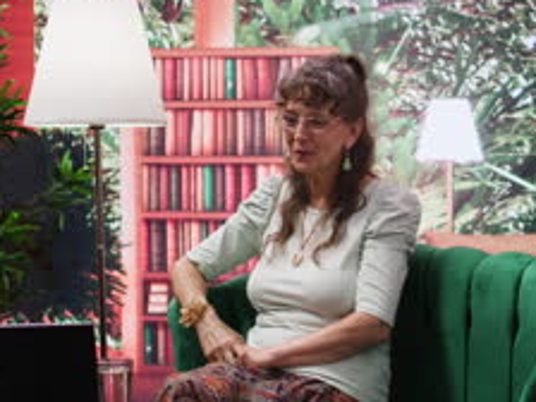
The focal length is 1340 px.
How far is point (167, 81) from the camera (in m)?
7.234
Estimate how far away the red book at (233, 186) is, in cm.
723.0
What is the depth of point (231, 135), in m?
7.230
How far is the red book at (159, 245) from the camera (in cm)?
728.5
